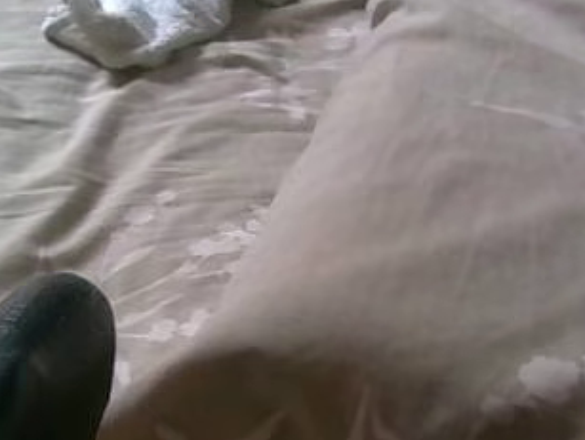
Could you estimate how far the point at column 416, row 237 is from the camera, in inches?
Roughly 10.8 in from the viewpoint.
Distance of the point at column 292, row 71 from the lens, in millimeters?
Its depth is about 569 mm.
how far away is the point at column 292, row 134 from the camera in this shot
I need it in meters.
I'd say 0.515 m.
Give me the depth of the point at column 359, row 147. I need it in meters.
About 0.324 m from the camera.
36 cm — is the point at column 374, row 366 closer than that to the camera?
Yes.
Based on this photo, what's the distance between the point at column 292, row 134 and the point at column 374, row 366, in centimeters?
Approximately 29.5 cm.
